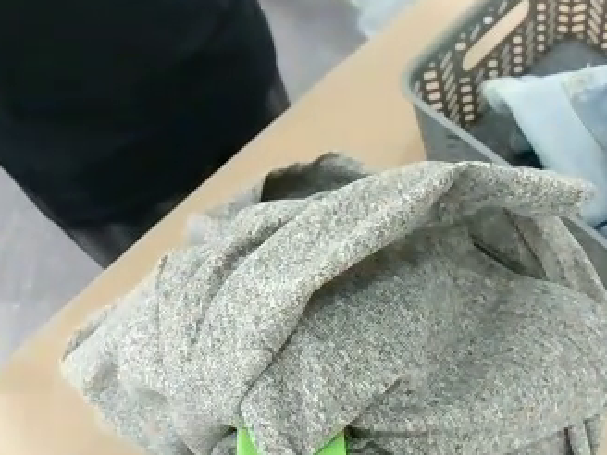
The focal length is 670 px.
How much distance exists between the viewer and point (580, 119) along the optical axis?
408 mm

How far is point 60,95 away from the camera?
551 mm

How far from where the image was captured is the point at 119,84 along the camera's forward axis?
574 millimetres

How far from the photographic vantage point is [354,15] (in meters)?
1.780

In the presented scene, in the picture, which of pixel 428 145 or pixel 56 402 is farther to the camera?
pixel 56 402

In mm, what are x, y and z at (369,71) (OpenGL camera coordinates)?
(62, 144, -608)

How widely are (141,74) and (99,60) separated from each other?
0.153ft

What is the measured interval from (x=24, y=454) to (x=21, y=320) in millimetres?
1177

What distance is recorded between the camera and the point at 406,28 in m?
0.620

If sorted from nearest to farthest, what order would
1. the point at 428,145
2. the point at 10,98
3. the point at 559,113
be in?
the point at 559,113 < the point at 428,145 < the point at 10,98

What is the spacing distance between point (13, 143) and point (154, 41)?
0.166 meters

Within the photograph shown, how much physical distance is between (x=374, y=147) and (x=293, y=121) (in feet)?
0.268

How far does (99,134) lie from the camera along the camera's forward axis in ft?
1.983

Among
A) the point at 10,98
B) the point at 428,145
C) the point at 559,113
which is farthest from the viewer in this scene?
the point at 10,98

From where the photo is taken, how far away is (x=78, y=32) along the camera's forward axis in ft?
1.685

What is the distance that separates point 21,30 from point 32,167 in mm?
173

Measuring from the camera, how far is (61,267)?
163.7 cm

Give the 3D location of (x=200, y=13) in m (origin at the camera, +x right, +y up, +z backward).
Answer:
(-0.092, 0.195, -0.586)

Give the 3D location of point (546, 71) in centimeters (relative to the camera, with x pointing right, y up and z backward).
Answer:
(21.6, 13.7, -55.7)

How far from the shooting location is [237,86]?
0.681m

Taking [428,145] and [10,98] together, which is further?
[10,98]

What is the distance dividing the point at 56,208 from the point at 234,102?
8.66 inches
